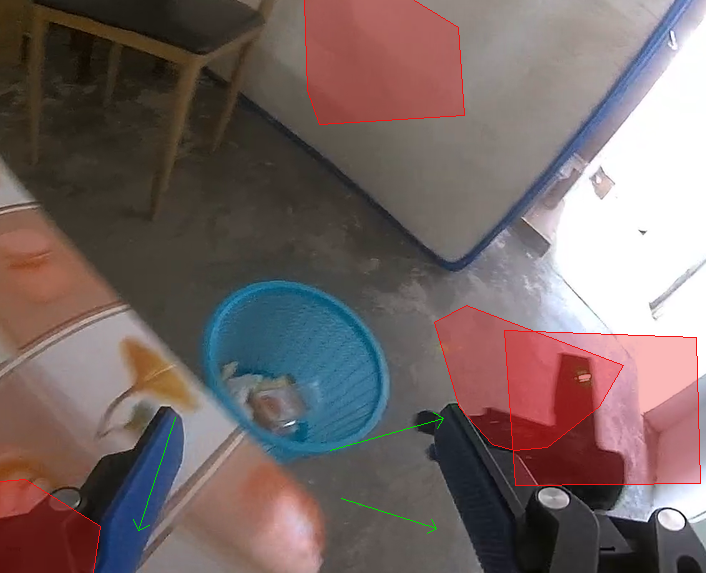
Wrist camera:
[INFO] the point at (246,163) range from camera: 113.4 centimetres
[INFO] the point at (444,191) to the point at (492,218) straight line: 14.7 centimetres
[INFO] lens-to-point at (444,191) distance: 115.6 centimetres
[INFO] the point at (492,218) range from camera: 112.7 centimetres
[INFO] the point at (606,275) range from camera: 195.7 centimetres
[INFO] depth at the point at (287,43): 117.1 centimetres
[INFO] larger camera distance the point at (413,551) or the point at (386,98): the point at (386,98)
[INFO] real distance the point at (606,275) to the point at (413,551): 181.5 centimetres
